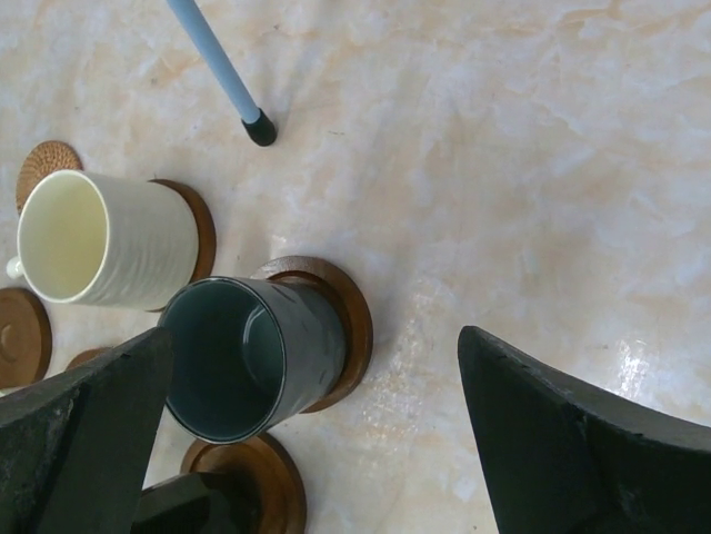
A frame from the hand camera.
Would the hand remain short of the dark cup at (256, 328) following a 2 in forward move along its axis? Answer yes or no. Yes.
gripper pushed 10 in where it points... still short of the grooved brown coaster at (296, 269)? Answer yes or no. No.
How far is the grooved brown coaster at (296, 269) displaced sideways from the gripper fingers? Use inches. 0.7 left
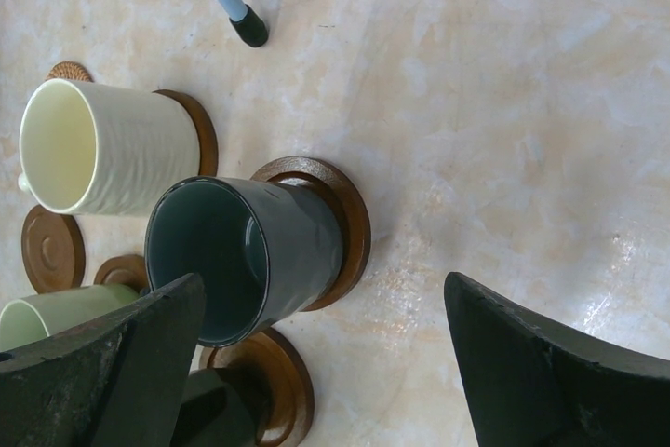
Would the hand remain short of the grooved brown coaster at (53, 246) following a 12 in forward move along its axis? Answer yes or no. No.
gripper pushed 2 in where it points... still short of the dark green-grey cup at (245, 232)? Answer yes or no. Yes.
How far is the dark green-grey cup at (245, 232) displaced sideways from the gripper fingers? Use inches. 2.3 left
